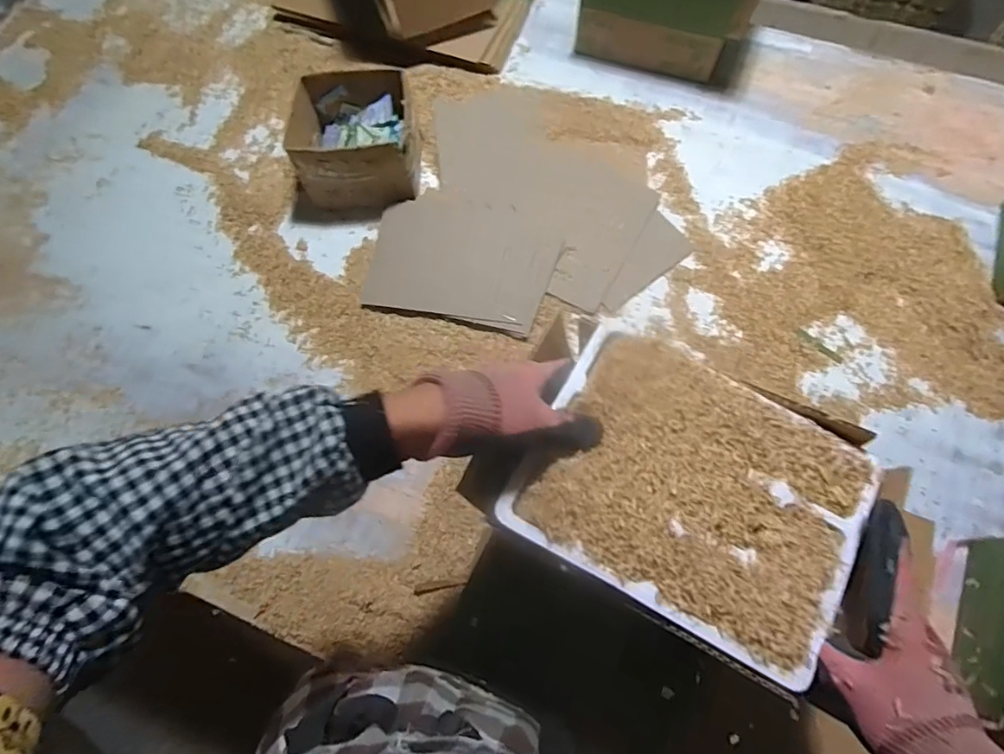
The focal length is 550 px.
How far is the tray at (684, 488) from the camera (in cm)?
39.9
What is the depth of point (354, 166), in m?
0.792
